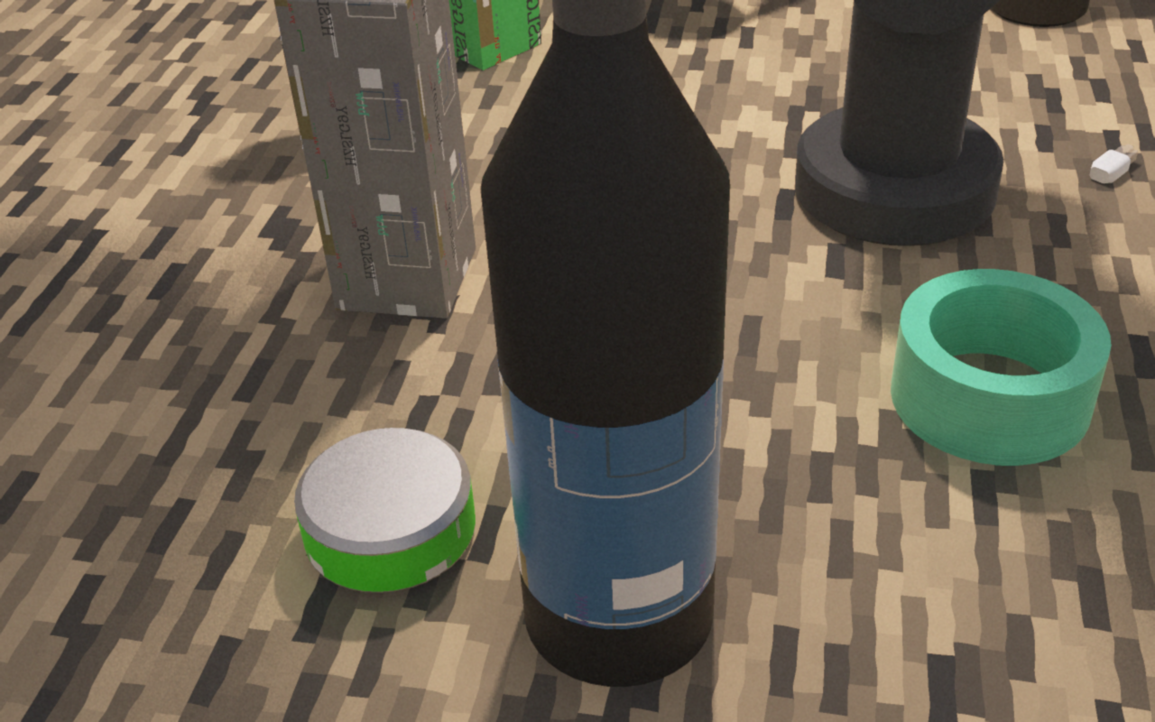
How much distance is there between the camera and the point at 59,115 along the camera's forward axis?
1.002 m

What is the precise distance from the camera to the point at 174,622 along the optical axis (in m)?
0.618

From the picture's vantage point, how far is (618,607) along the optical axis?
545 millimetres

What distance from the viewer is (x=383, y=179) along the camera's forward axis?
730mm

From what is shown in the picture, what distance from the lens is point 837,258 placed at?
0.819 metres

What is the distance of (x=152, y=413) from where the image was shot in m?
0.733

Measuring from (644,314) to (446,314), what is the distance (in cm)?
35.1

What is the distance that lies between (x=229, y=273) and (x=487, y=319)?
0.578ft

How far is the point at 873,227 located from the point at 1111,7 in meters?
0.409

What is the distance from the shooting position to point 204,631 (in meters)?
0.613

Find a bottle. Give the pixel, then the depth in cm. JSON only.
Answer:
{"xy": [610, 348], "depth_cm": 45.6}

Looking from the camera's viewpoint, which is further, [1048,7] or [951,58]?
[1048,7]

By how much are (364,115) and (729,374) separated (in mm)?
246

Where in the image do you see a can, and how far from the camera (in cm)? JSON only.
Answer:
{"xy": [385, 510], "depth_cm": 61.9}

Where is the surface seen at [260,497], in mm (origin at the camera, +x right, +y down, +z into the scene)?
(-163, 70, 679)

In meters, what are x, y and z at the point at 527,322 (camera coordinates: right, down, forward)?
(-0.018, -0.013, 0.463)

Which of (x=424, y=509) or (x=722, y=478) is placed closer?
(x=424, y=509)

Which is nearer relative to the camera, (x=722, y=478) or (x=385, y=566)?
(x=385, y=566)

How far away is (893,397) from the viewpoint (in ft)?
2.334
